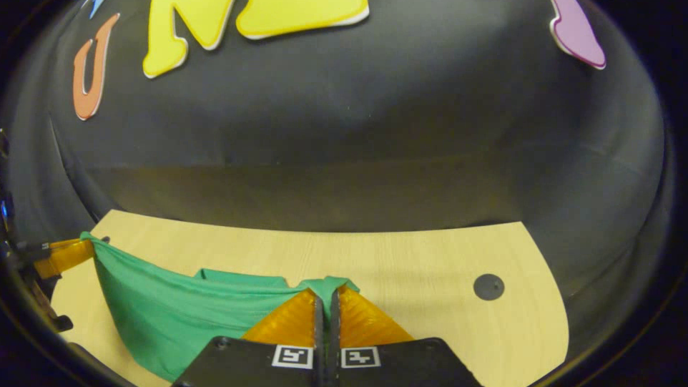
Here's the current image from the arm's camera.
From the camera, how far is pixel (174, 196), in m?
I'd say 0.36 metres.

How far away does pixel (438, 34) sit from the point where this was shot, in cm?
Somewhere near 16 centimetres.

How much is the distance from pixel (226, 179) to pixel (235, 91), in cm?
roughly 16 centimetres

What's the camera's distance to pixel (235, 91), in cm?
It's about 22 centimetres away.

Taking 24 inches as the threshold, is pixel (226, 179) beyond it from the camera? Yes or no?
no

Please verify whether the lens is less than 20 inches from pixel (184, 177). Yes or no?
yes

